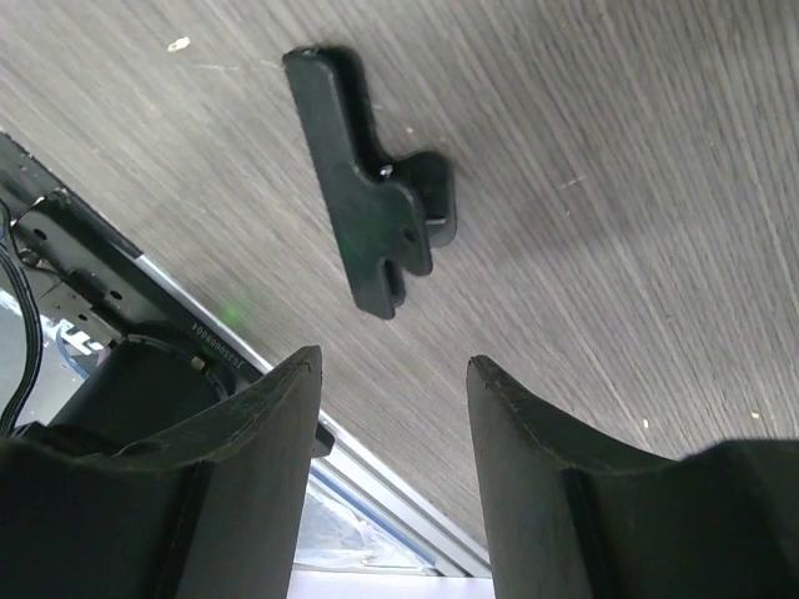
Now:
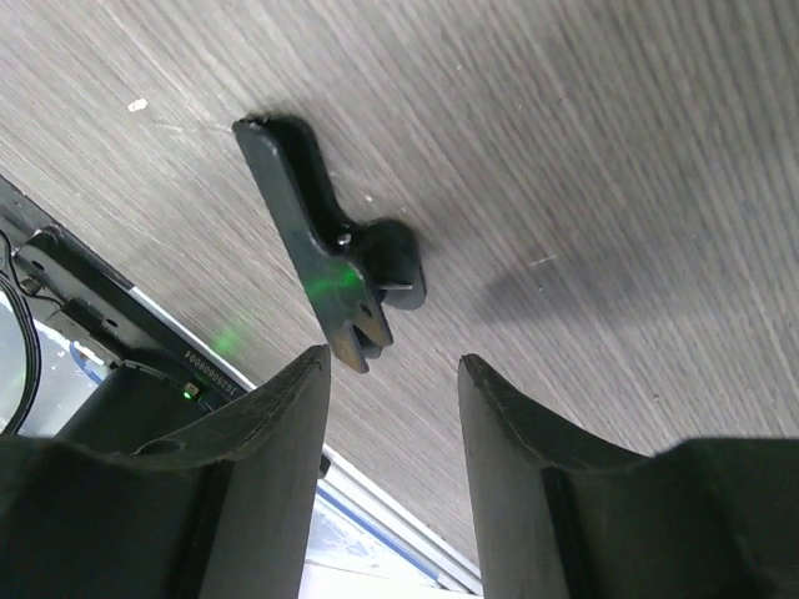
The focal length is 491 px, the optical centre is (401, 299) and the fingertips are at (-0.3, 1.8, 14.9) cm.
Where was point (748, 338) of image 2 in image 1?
[754, 245]
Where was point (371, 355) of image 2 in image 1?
[397, 298]
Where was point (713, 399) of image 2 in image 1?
[720, 314]
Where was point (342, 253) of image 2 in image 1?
[387, 181]
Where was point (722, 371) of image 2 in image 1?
[729, 283]
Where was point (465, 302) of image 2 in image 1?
[493, 235]
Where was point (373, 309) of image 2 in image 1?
[418, 231]
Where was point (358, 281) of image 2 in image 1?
[406, 203]
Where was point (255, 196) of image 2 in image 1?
[291, 137]
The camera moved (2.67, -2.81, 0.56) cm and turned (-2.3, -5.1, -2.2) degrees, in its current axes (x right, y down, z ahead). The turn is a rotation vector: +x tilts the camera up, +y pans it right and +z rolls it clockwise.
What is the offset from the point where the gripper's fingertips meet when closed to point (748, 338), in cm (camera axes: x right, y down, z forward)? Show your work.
Match in image 1: (754, 245)
Lens distortion: small
With the camera's turn undone = (754, 245) rotated by (2.3, 5.1, 2.2) degrees = (829, 236)
Shift in y = 236 - 338 = -102 px
Pixels from centre = 236 - 299 = -63 px
Depth = (focal length · move down - pixels from centre · move ahead) / shift = (491 · (-2.81) - (-63) · 0.56) / (-102) = (-1379.71 - (-35.28)) / (-102) = -1344.43 / (-102) = 13.2 cm
Right of the camera ≈ 9.5 cm
Down from the camera ≈ 1.1 cm
Offset = (right, down, depth) - fingertips = (9.5, 1.1, 13.2) - (-0.3, 1.8, 14.9) = (9.8, -0.7, -1.7) cm
Would the fingertips close on that exact spot? no
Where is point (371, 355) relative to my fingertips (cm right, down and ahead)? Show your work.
Match in image 1: (397, 298)
Lens distortion: small
With the camera's turn undone = (397, 298) rotated by (2.3, 5.1, 2.2) degrees = (441, 279)
Shift in y = 279 - 355 = -76 px
Pixels from centre = 279 - 299 = -20 px
Depth = (focal length · move down - pixels from centre · move ahead) / shift = (491 · (-2.81) - (-20) · 0.56) / (-76) = (-1379.71 - (-11.2)) / (-76) = -1368.51 / (-76) = 18.0 cm
Right of the camera = (x - centre x) · depth / focal length = (371 - 401) · 18.0 / 491 = -1.1 cm
Down from the camera = (y - centre y) · depth / focal length = (355 - 299) · 18.0 / 491 = 2.1 cm
Offset = (right, down, depth) - fingertips = (-1.1, 2.1, 18.0) - (-0.3, 1.8, 14.9) = (-0.8, 0.3, 3.1) cm
Would the fingertips close on that exact spot? no
